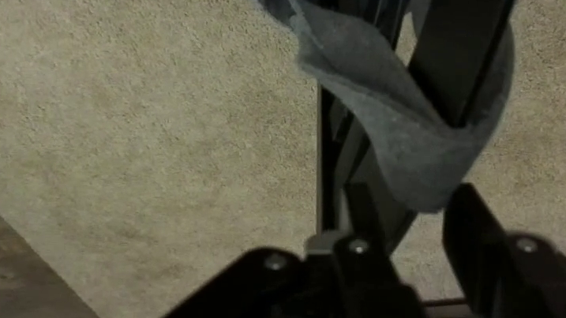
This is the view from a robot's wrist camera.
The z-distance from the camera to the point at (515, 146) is 1.2m.
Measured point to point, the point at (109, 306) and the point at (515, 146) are 1.4m apart.
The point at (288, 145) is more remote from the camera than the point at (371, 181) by 1.2m.
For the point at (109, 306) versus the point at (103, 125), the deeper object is the point at (109, 306).
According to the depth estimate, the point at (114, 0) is 1.2m from the camera.
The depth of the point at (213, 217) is 1.6m.
